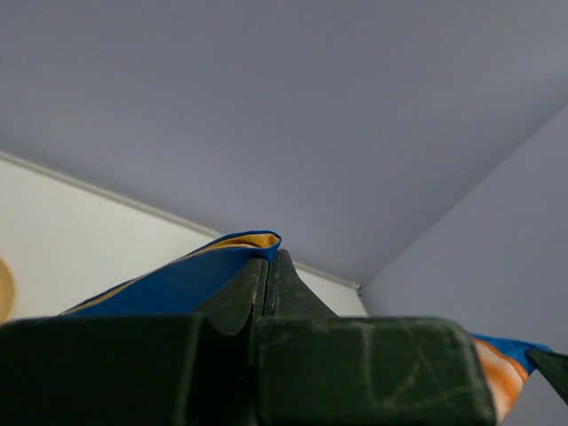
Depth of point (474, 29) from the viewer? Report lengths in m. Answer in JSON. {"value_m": 0.676}
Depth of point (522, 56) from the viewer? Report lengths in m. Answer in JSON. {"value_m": 0.738}
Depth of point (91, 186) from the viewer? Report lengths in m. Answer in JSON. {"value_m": 0.677}
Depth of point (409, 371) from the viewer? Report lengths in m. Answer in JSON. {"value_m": 0.031}
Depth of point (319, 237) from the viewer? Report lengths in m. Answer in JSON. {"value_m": 0.941}
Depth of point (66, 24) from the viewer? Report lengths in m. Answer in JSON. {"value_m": 0.522}
